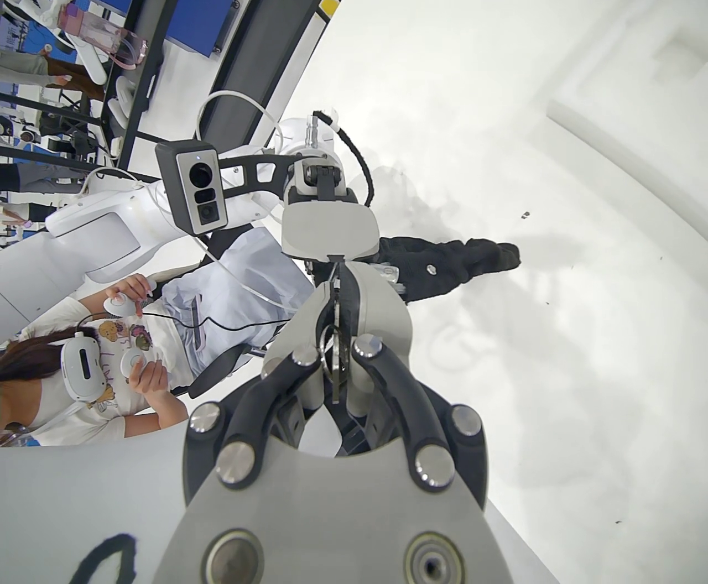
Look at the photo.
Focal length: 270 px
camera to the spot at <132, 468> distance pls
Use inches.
10.1 inches
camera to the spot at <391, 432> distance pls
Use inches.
2.8 inches
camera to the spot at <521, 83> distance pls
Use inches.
11.8 inches
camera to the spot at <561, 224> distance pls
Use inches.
11.3 inches
